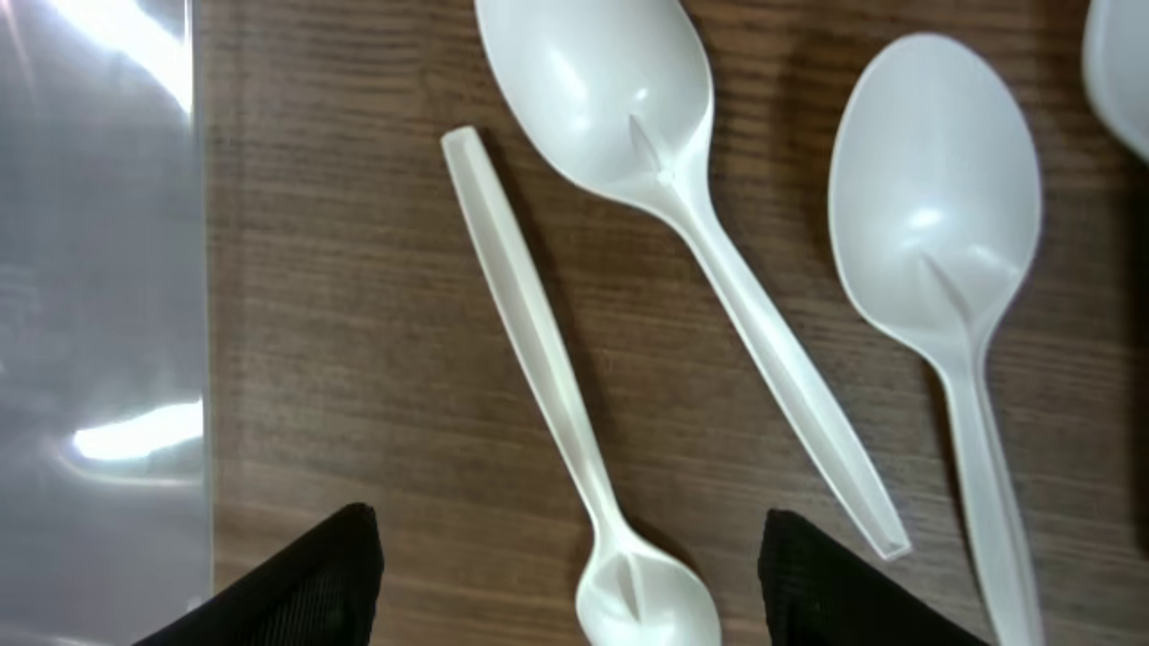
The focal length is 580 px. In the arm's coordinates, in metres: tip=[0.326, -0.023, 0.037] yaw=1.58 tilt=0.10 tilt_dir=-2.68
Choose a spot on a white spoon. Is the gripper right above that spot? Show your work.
White spoon: pixel (936, 180)
Going straight down, the gripper lands at: (578, 402)
Error right in the picture: about 0.067 m
Error up in the picture: about 0.054 m
Picture right, in the arm's axes = (cos(yaw), sin(yaw)) = (cos(1.58), sin(1.58)) = (-0.009, 1.000)
Picture up, in the arm's axes = (-sin(yaw), cos(yaw)) = (-1.000, -0.009)
Move = error right * picture right + error up * picture up = 0.067 * (-0.009, 1.000) + 0.054 * (-1.000, -0.009) = (-0.055, 0.067) m
Target = tip + move = (0.326, -0.023) + (-0.055, 0.067) = (0.271, 0.044) m
Length of the move = sqrt((-0.055)^2 + 0.067^2) = 0.087 m
Lined up (within 0.02 m)? 0.087 >= 0.02, so no
